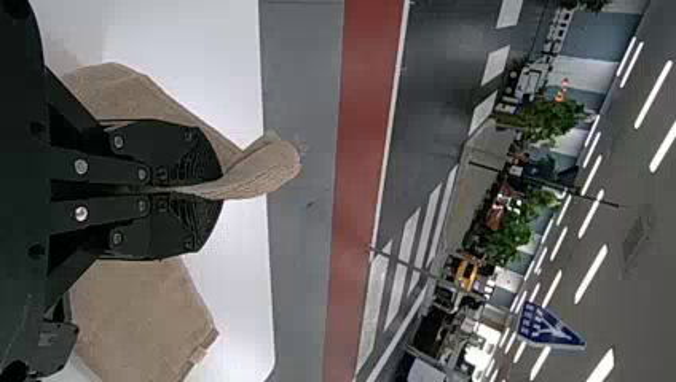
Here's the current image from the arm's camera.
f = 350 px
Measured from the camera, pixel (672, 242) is 3.6m away.
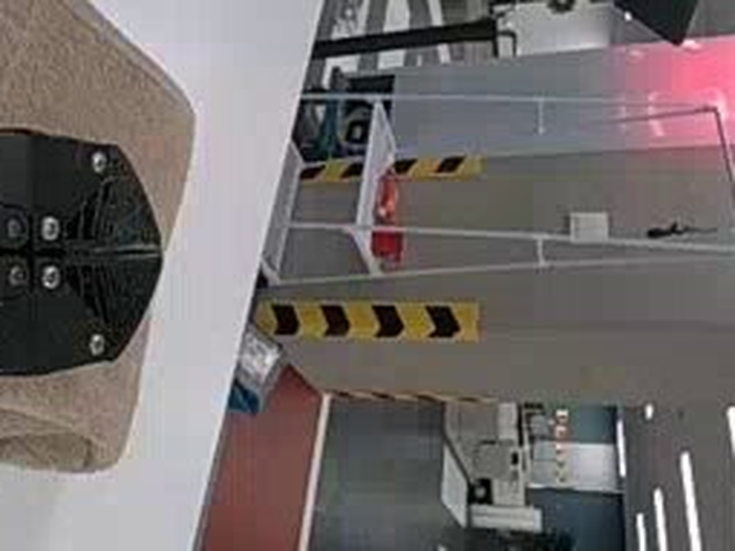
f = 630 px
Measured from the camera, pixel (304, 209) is 2.4m away.
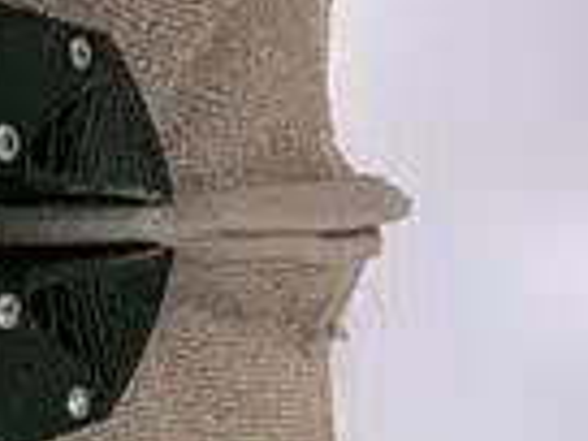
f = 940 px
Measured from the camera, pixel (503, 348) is 0.3m away.
